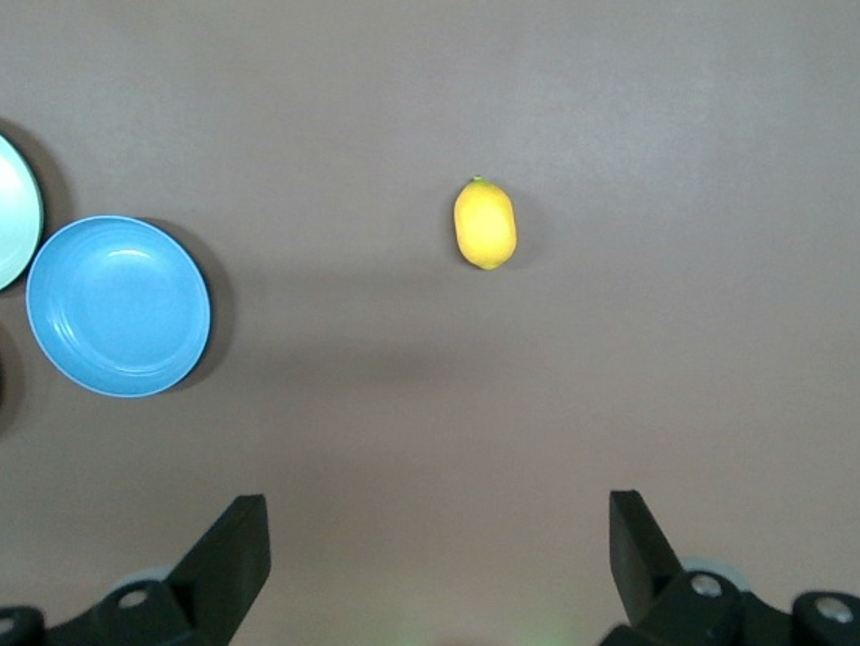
the yellow lemon @ (486, 234) left/right from fingers (inches): right: 0.9
the yellow lemon @ (486, 234) camera depth (inches): 21.8
Wrist image vertical direction from the gripper axis for the yellow lemon @ (486, 234): up
